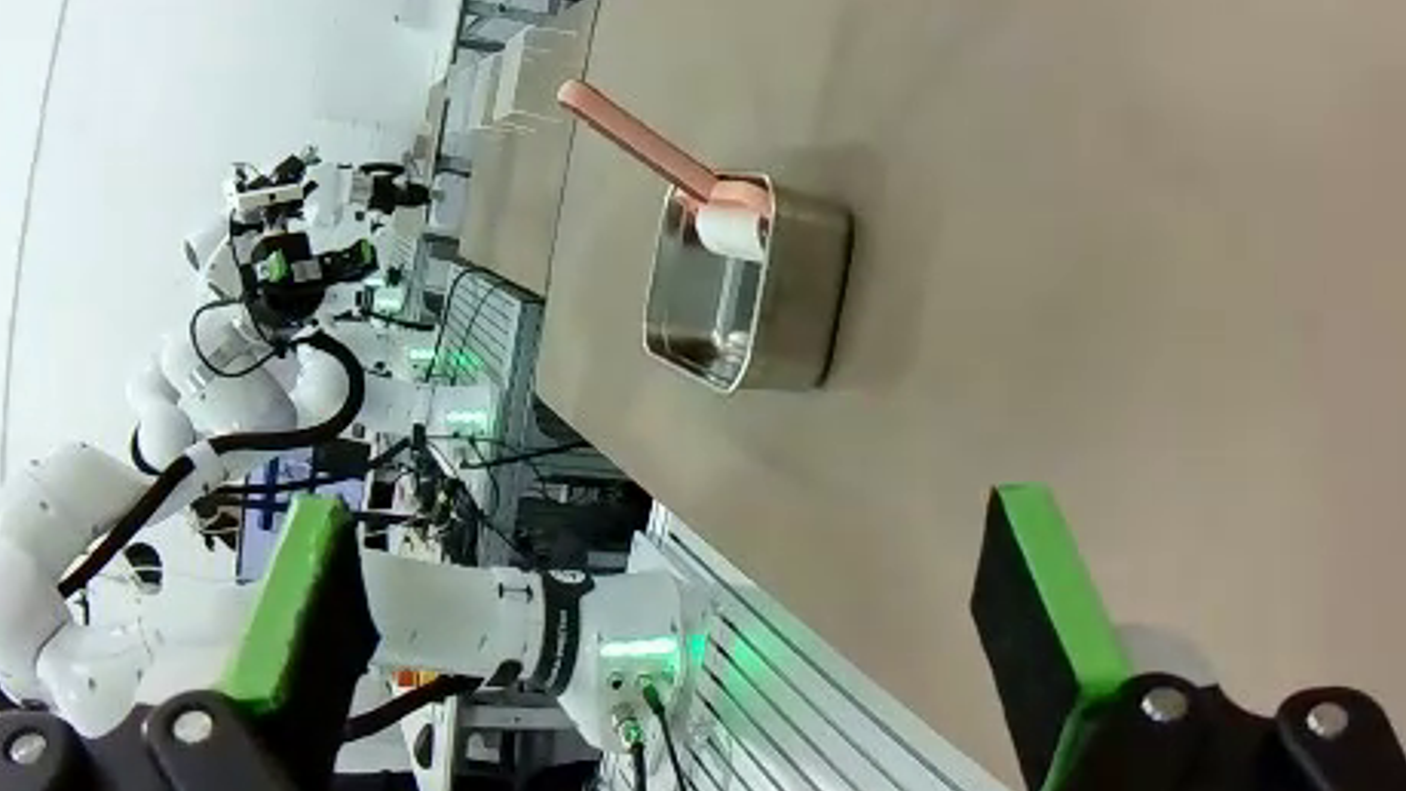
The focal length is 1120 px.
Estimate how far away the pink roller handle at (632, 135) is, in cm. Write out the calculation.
Real size ≈ 11.1 cm
Opposite edges: (561, 86), (715, 193)
Size in pixels = sqrt((715 - 561)^2 + (193 - 86)^2) = 188 px
Distance = focal length * real size / size in pixels = 1120 * 11.1 / 188 = 66.1 cm
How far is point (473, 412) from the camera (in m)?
2.25
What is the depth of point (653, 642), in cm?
104.7
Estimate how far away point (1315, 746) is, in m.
0.09
